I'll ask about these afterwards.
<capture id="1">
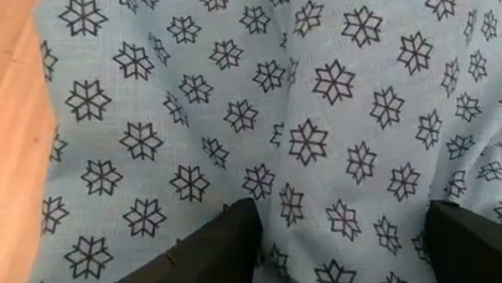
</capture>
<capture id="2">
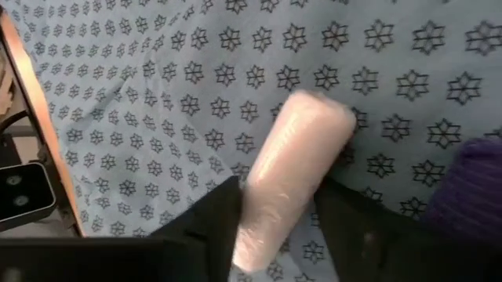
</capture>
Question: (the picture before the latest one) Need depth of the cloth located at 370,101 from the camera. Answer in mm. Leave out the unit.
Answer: 98

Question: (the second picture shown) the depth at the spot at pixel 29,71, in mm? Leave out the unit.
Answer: 229

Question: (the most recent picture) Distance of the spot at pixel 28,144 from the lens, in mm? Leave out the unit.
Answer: 235

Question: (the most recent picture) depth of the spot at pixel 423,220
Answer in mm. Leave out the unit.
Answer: 84

